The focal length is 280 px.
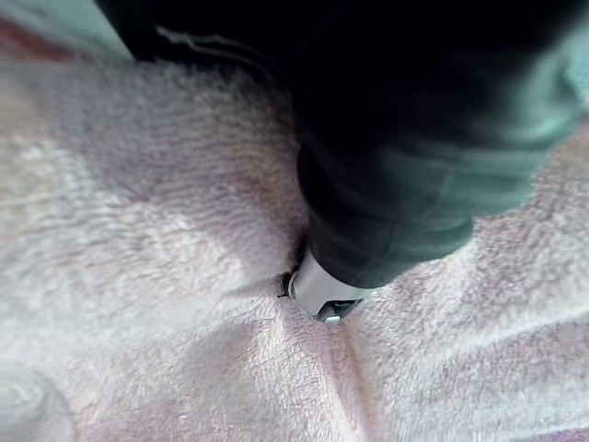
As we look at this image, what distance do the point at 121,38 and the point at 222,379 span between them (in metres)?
0.120

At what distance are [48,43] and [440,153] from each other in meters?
0.100

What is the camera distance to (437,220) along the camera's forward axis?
0.242ft

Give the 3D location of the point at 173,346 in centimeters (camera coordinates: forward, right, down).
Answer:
(11.2, -5.1, 4.6)

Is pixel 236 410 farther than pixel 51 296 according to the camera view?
Yes

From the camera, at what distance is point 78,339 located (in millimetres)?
95

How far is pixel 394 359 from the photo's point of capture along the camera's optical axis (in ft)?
0.349

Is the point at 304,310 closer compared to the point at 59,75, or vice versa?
the point at 59,75

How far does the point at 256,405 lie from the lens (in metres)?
0.116

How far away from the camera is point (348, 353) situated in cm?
11.3

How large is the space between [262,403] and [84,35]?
0.442ft

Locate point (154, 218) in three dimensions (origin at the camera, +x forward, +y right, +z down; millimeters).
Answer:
(87, -45, -4)

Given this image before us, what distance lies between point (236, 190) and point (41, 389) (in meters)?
0.100

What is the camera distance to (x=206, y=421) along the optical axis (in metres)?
0.115

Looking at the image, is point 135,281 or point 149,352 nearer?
point 135,281

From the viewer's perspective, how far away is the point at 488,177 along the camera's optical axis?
6.2 centimetres

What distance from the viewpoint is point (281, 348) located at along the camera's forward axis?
0.116 m

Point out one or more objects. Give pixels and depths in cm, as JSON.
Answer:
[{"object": "dark cover", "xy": [406, 184], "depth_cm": 6.6}]
